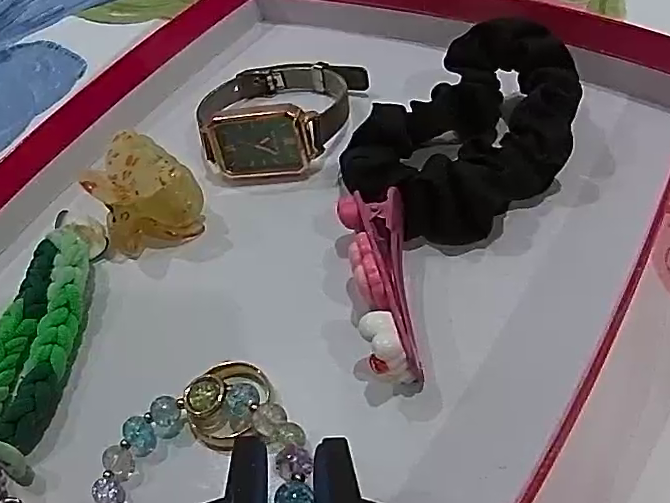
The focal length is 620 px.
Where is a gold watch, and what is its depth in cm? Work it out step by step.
Location: (271, 126)
Endpoints: (199, 129), (349, 117)
Size in the image = √((349 − 199)² + (129 − 117)²) = 150 px
Physical size ≈ 5.2 cm
Distance = focal length × physical size / size in the image = 620 × 5.2 / 150 = 21.5 cm
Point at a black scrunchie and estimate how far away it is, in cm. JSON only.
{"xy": [474, 145], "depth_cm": 17.1}
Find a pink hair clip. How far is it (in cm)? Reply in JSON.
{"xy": [385, 291], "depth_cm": 15.0}
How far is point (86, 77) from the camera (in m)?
0.271
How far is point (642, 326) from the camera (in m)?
0.141
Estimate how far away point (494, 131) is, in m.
0.182
